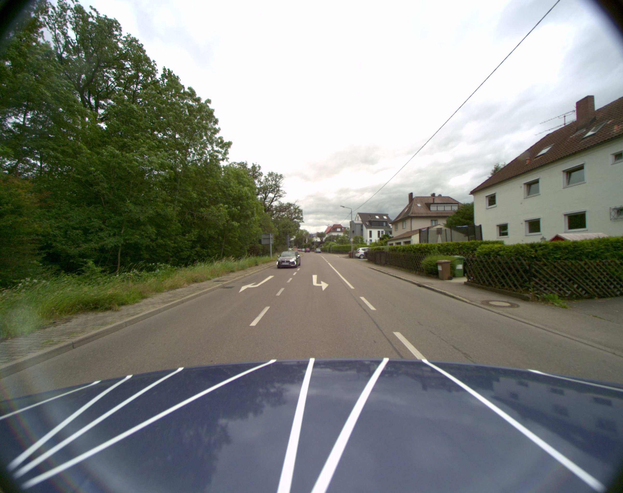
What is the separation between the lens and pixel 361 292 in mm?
8312

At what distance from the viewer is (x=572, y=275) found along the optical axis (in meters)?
5.91

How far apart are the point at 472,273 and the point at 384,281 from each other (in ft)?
12.8

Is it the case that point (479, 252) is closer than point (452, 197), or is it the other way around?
point (479, 252)

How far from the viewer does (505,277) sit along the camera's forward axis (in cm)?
692

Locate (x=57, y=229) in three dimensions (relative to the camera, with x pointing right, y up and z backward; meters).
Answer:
(-12.04, 0.93, -10.31)

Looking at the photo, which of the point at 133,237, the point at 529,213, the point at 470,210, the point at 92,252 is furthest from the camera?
the point at 470,210

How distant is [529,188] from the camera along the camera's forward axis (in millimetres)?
16569

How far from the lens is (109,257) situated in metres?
11.9

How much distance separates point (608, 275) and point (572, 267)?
3.44 feet

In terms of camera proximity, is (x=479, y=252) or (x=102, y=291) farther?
(x=479, y=252)

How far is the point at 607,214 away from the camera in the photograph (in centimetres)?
1194

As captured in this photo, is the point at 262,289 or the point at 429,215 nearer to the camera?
the point at 262,289

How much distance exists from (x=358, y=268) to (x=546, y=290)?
12701 mm

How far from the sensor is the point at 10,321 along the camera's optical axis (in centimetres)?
451

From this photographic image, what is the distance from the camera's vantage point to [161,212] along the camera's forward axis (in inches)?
567

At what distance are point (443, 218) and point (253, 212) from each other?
103 ft

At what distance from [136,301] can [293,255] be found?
13.6 meters

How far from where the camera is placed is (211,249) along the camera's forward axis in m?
22.5

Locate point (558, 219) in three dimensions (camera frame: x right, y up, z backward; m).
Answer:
(16.17, 1.93, -14.38)

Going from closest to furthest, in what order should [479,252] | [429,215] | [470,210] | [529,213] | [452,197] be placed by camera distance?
[479,252] → [529,213] → [470,210] → [429,215] → [452,197]

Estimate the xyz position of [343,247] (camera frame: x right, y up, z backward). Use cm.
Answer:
(832, 40, -5894)

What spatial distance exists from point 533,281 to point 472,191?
19362 mm
